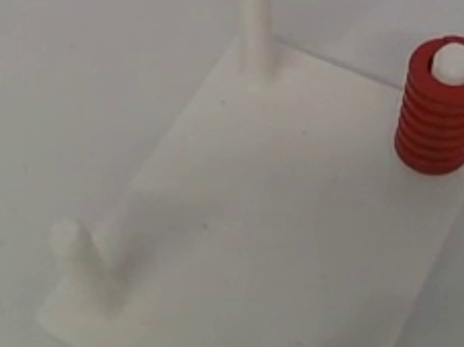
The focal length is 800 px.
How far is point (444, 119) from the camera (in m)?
0.291
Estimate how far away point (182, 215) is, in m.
0.328
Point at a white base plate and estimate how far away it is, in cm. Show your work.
Pixel: (270, 266)
Edges: (151, 153), (403, 323)
Size in the image = √((403 - 151)² + (323 - 153)²) = 304 px
True size ≈ 12.4 cm
Distance from the camera = focal length · true size / size in the image = 800 · 12.4 / 304 = 32.6 cm
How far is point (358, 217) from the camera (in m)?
0.319
